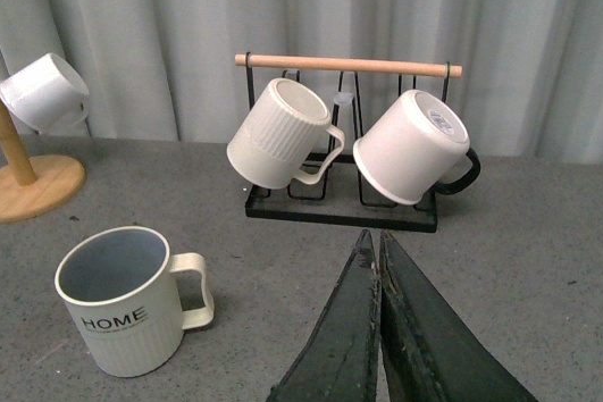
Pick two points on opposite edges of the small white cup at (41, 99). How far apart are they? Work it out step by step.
Actual size ≈ 8.2 cm
Edge pixels: (15, 115), (80, 78)
Apparent size = √((80 - 15)² + (115 - 78)²) = 75 px
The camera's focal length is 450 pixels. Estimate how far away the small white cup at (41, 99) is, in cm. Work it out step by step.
Distance from the camera = focal length · actual size / apparent size = 450 · 8.2 / 75 = 49.2 cm
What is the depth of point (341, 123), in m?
0.527
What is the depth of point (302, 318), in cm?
41.8
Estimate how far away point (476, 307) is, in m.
0.430
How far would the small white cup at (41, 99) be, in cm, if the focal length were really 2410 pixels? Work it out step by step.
Distance from the camera = focal length · actual size / apparent size = 2410 · 8.2 / 75 = 263.5 cm
